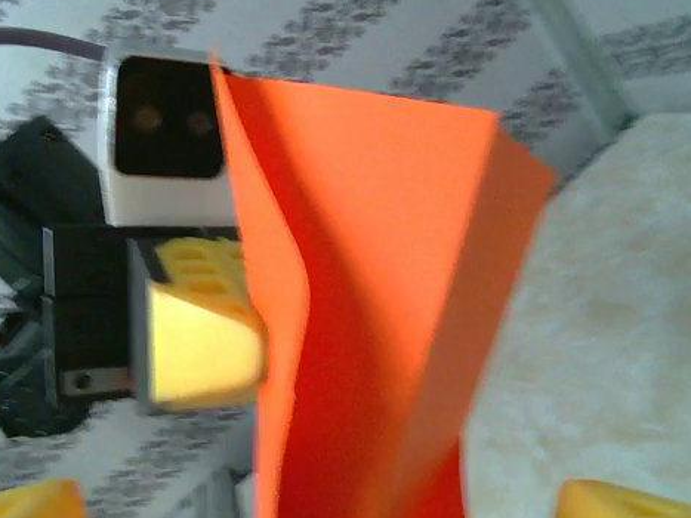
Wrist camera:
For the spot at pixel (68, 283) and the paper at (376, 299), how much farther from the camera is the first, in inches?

Approx. 3.2 inches

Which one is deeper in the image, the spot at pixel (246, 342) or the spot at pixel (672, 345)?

The spot at pixel (672, 345)

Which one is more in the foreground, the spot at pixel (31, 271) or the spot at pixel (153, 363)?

The spot at pixel (153, 363)

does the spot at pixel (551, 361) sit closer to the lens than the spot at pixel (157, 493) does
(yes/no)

Yes

